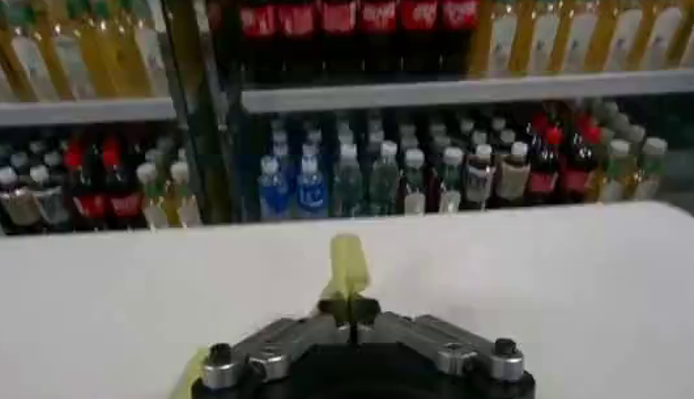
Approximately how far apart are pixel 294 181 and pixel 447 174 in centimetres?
32.1

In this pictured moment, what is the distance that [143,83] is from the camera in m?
0.79

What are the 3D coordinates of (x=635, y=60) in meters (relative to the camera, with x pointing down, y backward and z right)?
(-0.256, -0.816, 0.536)

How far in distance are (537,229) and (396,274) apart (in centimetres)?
12.5

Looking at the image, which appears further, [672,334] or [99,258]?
[99,258]

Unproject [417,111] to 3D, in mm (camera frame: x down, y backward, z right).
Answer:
(-207, -1044, 168)

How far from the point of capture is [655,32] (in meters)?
0.79

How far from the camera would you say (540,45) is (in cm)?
79.1

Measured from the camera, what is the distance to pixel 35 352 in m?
0.25

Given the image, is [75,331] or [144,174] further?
[144,174]

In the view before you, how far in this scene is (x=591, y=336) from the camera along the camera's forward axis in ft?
0.84

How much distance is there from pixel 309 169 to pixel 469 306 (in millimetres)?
643

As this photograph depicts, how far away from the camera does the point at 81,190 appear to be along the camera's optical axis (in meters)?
0.86

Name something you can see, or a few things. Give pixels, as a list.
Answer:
- T-shirt (347, 267)

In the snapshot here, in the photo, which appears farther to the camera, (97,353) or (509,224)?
(509,224)

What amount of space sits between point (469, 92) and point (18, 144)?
3.261 feet

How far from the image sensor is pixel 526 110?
99.4 centimetres

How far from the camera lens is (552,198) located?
949mm
